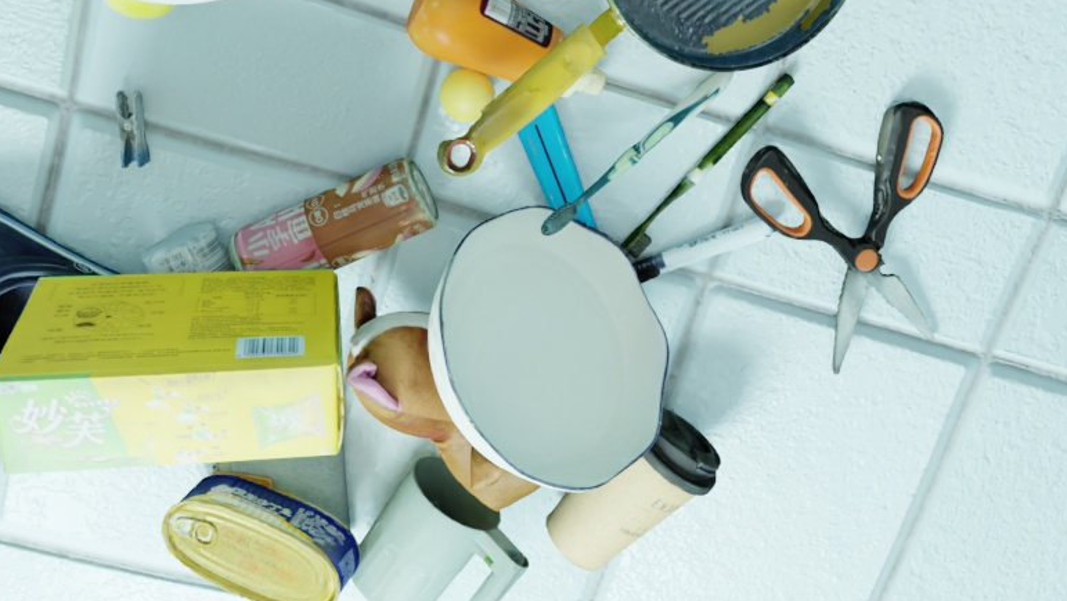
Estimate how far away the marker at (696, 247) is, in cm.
98.9
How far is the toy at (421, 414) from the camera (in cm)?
94.6
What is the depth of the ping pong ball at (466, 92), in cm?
92.9
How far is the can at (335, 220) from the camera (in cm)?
94.4
